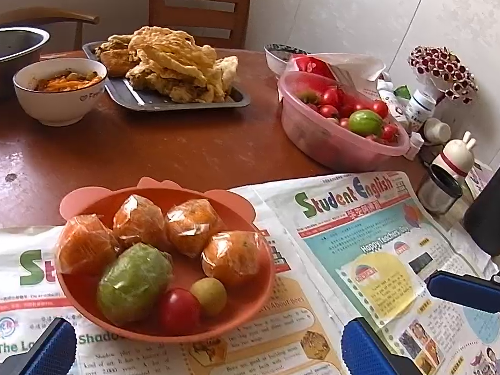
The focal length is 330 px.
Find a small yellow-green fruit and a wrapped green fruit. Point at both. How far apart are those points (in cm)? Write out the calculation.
Small yellow-green fruit: at (209, 297), depth ≈ 21.9 cm
Wrapped green fruit: at (135, 282), depth ≈ 18.9 cm
Offset across the image ≈ 4.5 cm
Depth offset = 21.9 - 18.9 = 3.0 cm
Distance = sqrt(offset across the image^2 + depth offset^2) = sqrt(4.5^2 + 3.0^2) = 5.4 cm
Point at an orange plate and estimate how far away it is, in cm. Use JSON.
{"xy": [79, 290], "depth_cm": 20.0}
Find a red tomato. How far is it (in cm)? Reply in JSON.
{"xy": [179, 310], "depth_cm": 19.8}
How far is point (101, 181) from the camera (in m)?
0.31
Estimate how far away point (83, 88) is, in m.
0.31
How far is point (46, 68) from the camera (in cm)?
35.5
